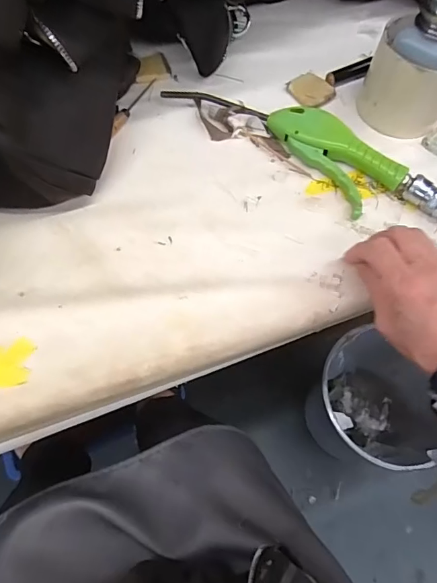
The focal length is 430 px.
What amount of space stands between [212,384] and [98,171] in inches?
23.74

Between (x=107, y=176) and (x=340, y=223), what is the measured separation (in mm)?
199

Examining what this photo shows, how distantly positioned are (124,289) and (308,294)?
0.139m

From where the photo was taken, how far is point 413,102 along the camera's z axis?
36.8 cm

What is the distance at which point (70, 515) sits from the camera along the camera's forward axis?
1.276 ft

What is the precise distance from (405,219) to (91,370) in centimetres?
27.8

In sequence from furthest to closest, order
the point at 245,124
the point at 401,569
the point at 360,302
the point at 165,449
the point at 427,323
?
the point at 401,569, the point at 165,449, the point at 245,124, the point at 360,302, the point at 427,323

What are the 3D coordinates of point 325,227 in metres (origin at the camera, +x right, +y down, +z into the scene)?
(0.087, -0.052, 0.353)

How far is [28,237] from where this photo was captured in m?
0.337

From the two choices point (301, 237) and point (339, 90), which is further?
point (339, 90)

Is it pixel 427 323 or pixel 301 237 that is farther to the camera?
pixel 301 237

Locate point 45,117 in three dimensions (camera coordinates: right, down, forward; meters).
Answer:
(-0.126, -0.126, 0.313)

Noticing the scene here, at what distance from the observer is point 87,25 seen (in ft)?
0.985

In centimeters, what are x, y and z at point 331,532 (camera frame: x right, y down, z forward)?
(23.1, 49.2, 87.8)

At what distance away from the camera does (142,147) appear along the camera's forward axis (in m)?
0.384

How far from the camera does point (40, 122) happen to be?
310mm

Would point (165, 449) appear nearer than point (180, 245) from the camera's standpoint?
No

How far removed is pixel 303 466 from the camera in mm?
926

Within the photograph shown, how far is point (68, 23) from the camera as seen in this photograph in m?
0.290

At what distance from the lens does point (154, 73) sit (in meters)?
0.419

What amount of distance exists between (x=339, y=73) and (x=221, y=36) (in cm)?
12.4

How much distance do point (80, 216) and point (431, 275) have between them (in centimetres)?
26.3

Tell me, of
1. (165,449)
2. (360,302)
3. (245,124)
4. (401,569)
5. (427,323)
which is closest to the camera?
(427,323)
